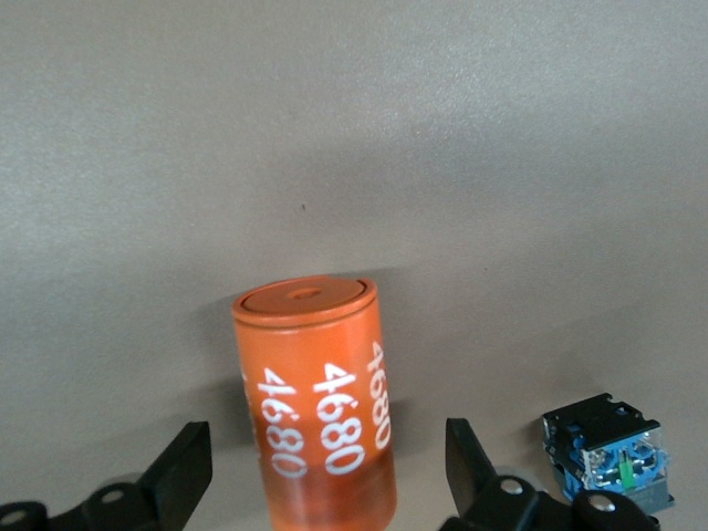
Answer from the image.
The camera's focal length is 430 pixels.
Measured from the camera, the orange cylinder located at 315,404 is 121 mm away.
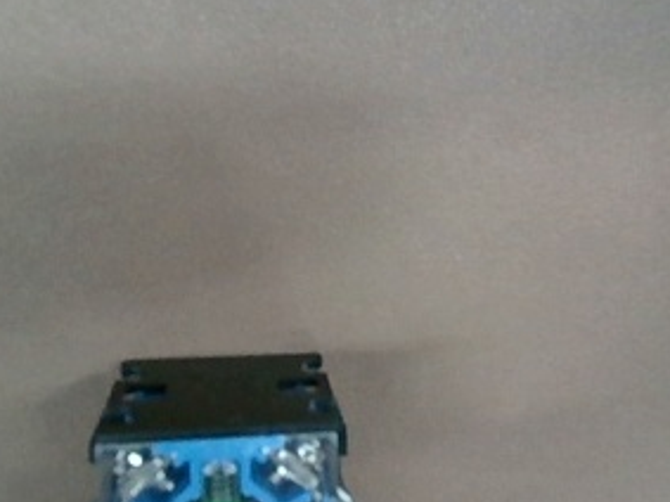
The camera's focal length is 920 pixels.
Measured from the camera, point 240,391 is 140 mm away.
